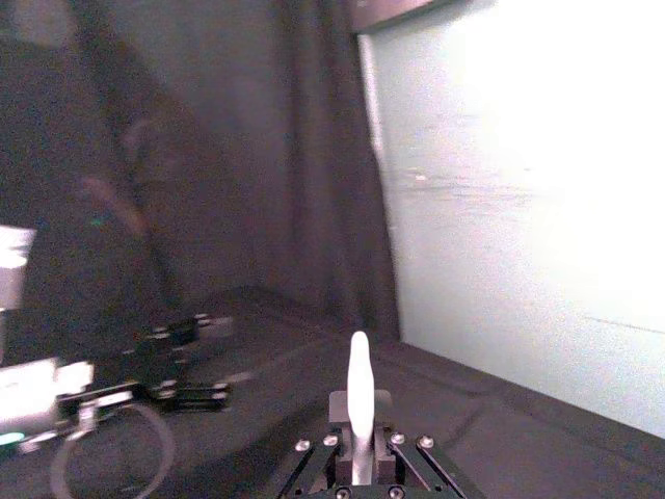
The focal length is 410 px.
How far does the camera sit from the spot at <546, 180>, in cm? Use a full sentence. The spot at <546, 180> is at a depth of 65.1 cm.
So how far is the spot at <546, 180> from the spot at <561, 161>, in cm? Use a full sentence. The straight-line distance between the spot at <546, 180> and the spot at <561, 161> is 3.7 cm.
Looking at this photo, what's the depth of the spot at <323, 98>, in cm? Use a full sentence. Looking through the camera, the spot at <323, 98> is about 82.4 cm away.
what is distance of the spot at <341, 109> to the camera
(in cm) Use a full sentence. The distance from the camera to the spot at <341, 109> is 83.2 cm.
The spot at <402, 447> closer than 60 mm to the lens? no
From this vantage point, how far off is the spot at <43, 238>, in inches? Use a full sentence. Relative to the camera, the spot at <43, 238> sits at a depth of 26.5 in.
